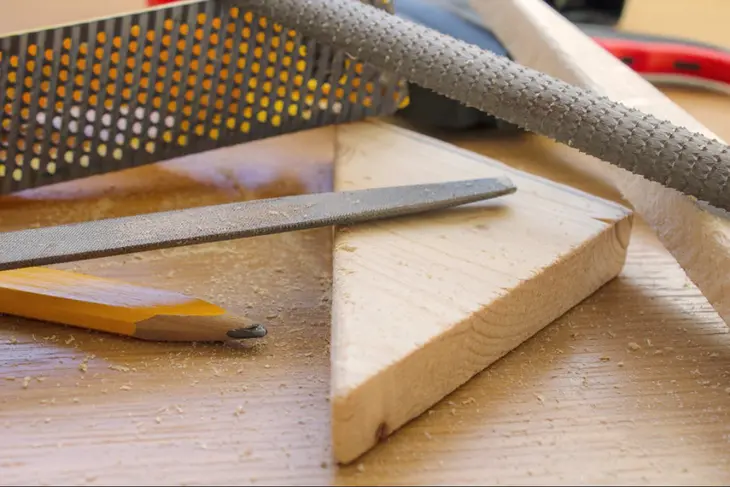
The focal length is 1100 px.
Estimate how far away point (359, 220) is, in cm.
29.6
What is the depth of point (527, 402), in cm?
26.8
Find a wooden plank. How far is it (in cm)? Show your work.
Position in the image: (448, 278)
Edge pixels: (331, 386), (559, 185)
Apparent span = sqrt((559 - 331)^2 + (386 - 185)^2) = 304 px
Physical span ≈ 7.8 cm
Distance = focal length * physical span / apparent span = 1100 * 7.8 / 304 = 28.2 cm
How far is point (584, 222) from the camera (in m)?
0.305
